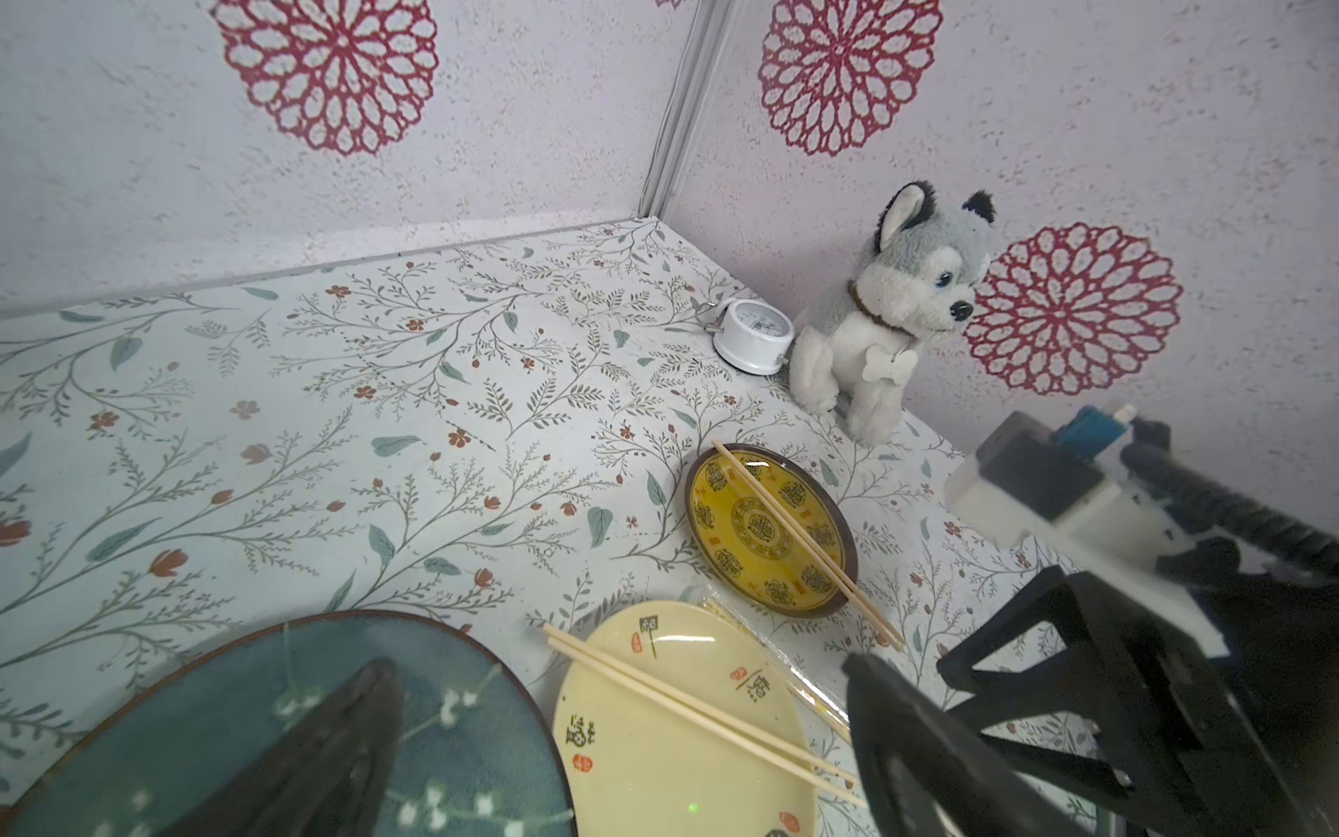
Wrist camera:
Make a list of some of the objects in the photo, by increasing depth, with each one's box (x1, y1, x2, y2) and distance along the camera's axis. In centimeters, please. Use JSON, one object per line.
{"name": "dark green plate", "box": [9, 611, 576, 837], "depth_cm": 22.4}
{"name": "pale yellow plate", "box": [553, 601, 817, 837], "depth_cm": 24.9}
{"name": "yellow brown plate", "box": [685, 444, 858, 618], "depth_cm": 37.6}
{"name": "gray husky plush toy", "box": [789, 181, 994, 446], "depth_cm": 42.1}
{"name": "small white clock", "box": [711, 299, 795, 375], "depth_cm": 51.4}

